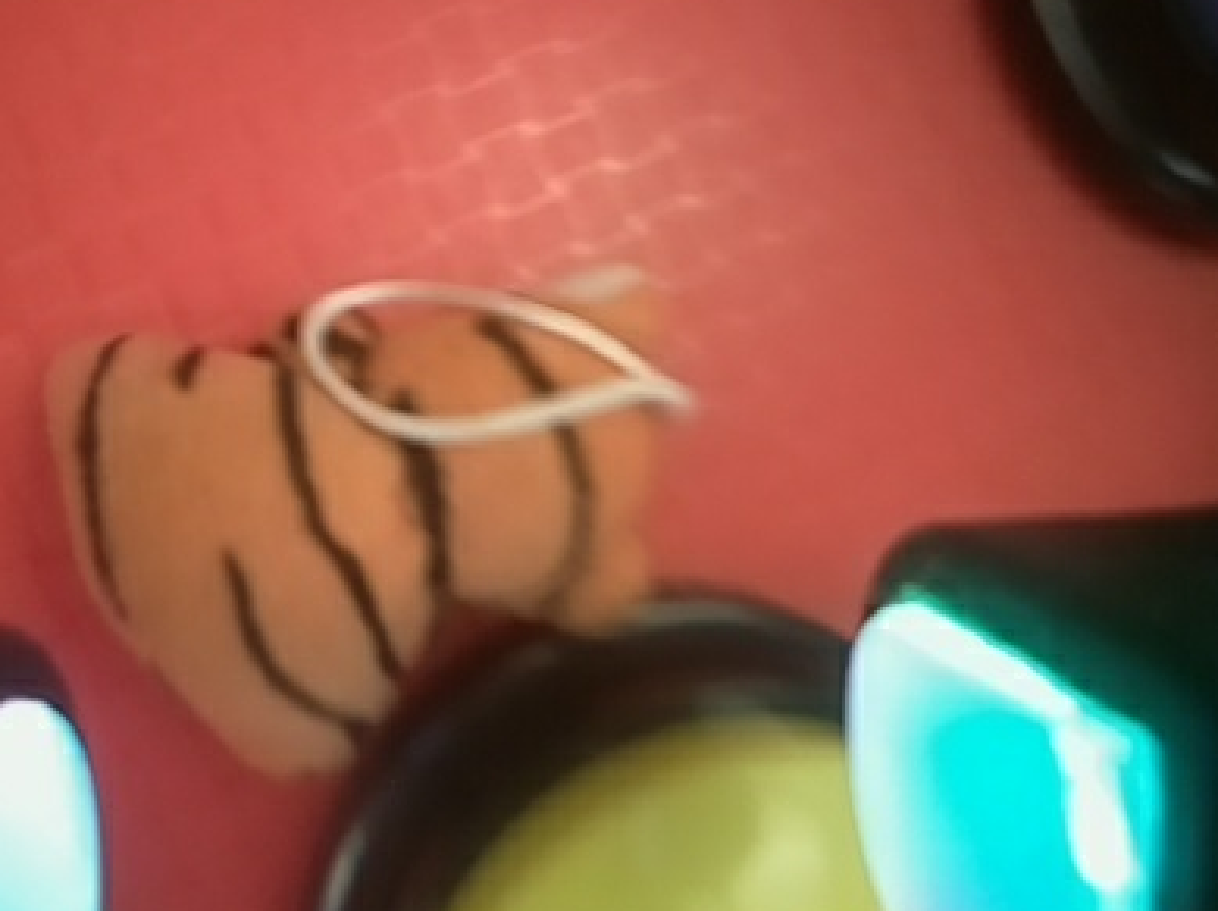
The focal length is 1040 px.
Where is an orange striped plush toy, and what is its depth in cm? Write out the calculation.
Pixel: (283, 505)
Edge pixels: (88, 581), (652, 464)
Span in the image = √((652 − 88)² + (581 − 464)²) = 576 px
Actual span ≈ 5.2 cm
Depth = focal length × actual span / span in the image = 1040 × 5.2 / 576 = 9.4 cm
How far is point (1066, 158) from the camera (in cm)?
14.8
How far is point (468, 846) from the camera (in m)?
0.10
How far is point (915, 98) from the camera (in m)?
0.14
